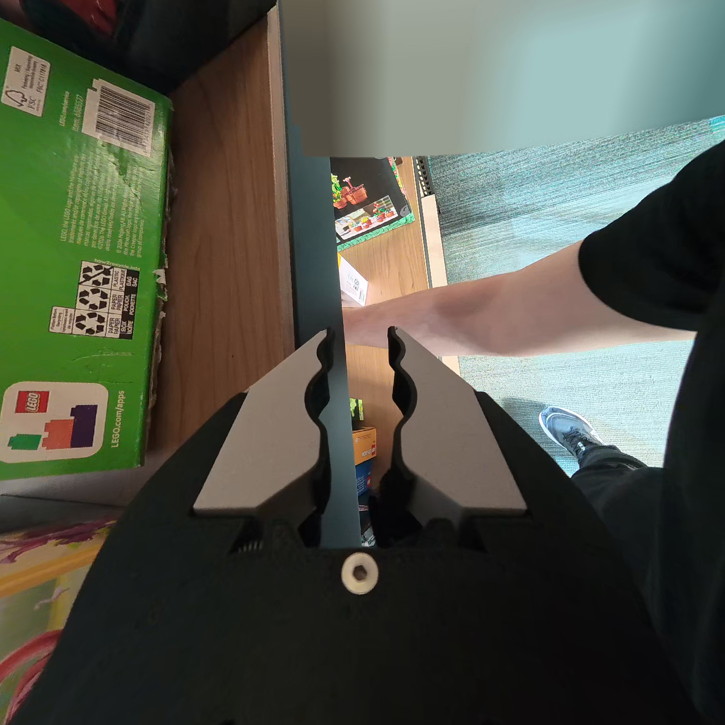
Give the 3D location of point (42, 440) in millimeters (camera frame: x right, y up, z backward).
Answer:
(-122, -30, -116)

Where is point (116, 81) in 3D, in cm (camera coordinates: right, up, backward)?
(-12.2, 13.9, -15.1)

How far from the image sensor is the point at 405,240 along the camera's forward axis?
0.679 m

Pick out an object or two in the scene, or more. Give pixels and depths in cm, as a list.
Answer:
- wooden shelf (227, 235): 15.5 cm
- dark blue-grey panel (313, 235): 17.1 cm
- green toy-brick box (78, 235): 13.3 cm

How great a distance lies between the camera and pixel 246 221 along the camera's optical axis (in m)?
0.151

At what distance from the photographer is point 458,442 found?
3.04 inches

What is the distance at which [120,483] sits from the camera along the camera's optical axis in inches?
6.32

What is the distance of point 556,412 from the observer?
3.582ft

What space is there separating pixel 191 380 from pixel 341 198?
20.27 inches

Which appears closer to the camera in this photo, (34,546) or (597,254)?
(34,546)

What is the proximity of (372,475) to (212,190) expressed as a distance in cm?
59.2

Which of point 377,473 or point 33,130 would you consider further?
point 377,473

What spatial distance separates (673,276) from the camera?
7.06 inches

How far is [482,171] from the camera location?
1306 mm

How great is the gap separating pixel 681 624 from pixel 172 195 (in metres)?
0.342

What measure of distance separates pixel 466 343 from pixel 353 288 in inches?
15.31

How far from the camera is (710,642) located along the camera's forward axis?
0.123 metres

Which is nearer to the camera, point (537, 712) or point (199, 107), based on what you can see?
point (537, 712)
